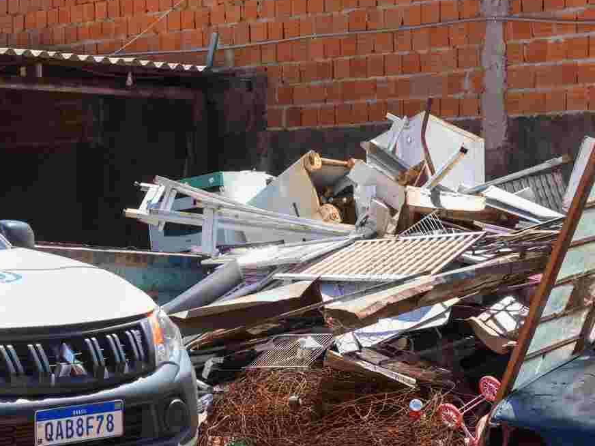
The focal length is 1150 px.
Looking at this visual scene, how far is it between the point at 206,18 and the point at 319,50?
1.93m

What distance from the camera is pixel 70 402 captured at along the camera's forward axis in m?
4.42

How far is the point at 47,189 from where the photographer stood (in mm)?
16876

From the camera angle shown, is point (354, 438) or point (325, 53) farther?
point (325, 53)

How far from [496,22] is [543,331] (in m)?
7.80

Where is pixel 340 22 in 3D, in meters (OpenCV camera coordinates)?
(0.51, -2.38, 13.76)

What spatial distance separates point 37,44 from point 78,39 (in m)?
0.86

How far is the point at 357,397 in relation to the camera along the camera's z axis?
21.5ft

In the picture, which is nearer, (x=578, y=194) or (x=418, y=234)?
(x=578, y=194)

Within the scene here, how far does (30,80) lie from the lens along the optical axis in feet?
44.5

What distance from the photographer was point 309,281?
7629 millimetres

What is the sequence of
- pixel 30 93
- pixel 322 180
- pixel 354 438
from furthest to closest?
pixel 30 93 → pixel 322 180 → pixel 354 438

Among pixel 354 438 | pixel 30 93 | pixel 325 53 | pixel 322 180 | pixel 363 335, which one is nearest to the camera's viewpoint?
pixel 354 438

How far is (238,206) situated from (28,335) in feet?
20.6

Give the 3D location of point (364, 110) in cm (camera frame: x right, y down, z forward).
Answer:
(79, -132, 1361)

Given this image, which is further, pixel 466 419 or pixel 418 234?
pixel 418 234

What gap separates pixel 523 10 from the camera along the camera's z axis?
12396 millimetres

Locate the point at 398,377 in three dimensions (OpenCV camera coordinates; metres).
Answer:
(0.58, 0.89, 6.64)

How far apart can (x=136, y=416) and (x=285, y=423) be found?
6.22ft

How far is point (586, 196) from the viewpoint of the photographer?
5.09 m

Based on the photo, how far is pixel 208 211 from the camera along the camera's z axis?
10751 millimetres

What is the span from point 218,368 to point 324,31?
713 centimetres

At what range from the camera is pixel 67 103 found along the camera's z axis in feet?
53.8
